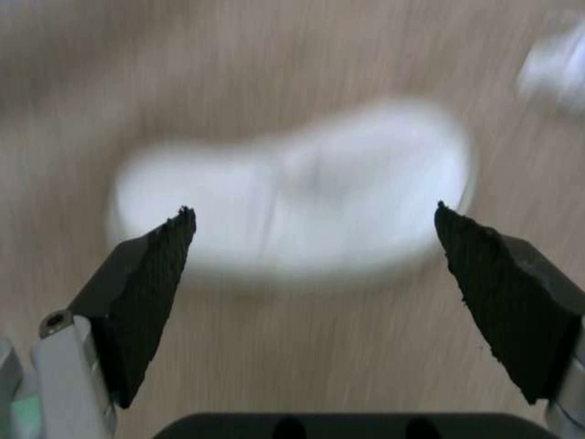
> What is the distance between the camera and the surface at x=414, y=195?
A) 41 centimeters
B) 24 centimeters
B)
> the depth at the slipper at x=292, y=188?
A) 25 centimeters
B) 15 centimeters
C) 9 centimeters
A)
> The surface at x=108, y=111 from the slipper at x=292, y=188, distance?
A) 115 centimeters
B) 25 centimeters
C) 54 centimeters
B)
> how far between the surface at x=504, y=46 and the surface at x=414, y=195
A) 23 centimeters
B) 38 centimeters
A)
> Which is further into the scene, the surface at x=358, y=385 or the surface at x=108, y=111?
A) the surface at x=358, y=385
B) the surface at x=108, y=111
B)
